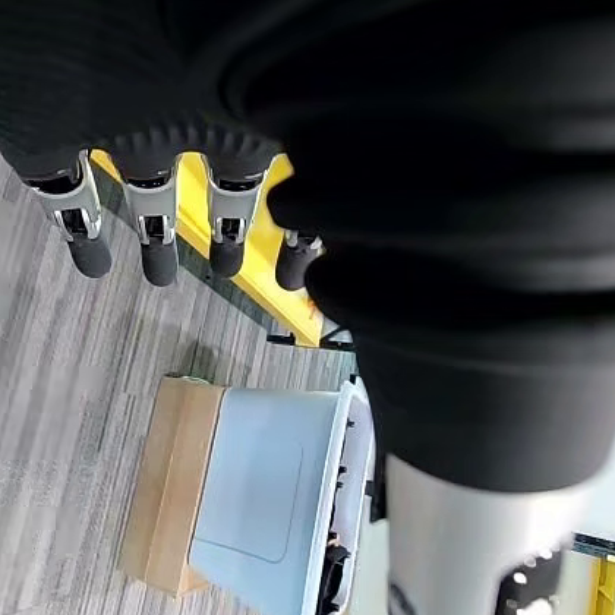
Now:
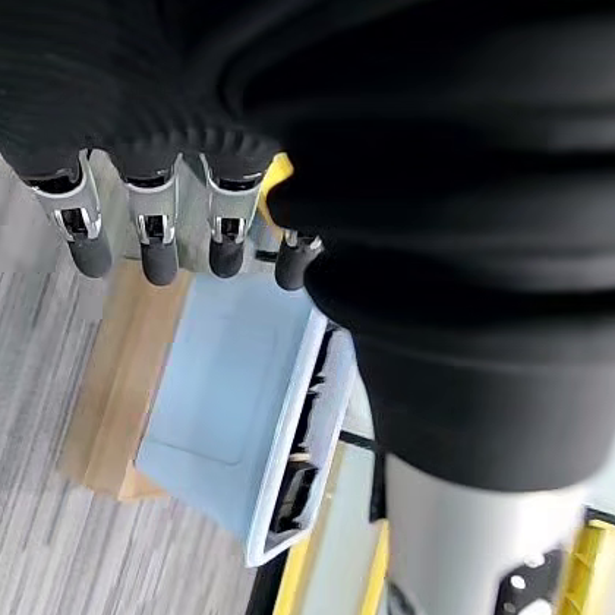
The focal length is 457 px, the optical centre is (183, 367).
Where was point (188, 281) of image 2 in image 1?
[221, 396]
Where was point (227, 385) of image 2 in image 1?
[266, 492]
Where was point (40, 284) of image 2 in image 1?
[100, 417]
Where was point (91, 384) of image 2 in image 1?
[144, 492]
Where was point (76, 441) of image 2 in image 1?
[136, 544]
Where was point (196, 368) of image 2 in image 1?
[237, 476]
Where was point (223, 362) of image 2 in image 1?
[259, 471]
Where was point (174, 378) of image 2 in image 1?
[218, 485]
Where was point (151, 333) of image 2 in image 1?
[193, 445]
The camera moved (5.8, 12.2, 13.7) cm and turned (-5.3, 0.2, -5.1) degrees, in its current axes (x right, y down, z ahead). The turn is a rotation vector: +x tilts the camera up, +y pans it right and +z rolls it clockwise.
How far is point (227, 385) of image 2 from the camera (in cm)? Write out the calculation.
Same point in image 1: (266, 492)
Lens distortion: small
With the camera's turn undone = (266, 492) rotated by (5.3, -0.2, 5.1) degrees = (253, 454)
Disparity in y = 454 - 385 = 69 px
Pixels from centre = 454 - 367 = 87 px
Depth = (focal length * move down - pixels from centre * move ahead) / disparity = (457 * 12.2 - 87 * 13.7) / 69 = (5575.4 - 1191.9) / 69 = 4383.5 / 69 = 63.5 cm
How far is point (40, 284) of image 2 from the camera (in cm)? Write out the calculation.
Same point in image 1: (100, 417)
Lens distortion: small
With the camera's turn undone = (100, 417) rotated by (5.3, -0.2, 5.1) degrees = (97, 367)
Disparity in y = 367 - 284 = 83 px
Pixels from centre = 367 - 367 = 0 px
Depth = (focal length * move down - pixels from centre * move ahead) / disparity = (457 * 12.2 - 0 * 13.7) / 83 = (5575.4 - 0) / 83 = 5575.4 / 83 = 67.2 cm
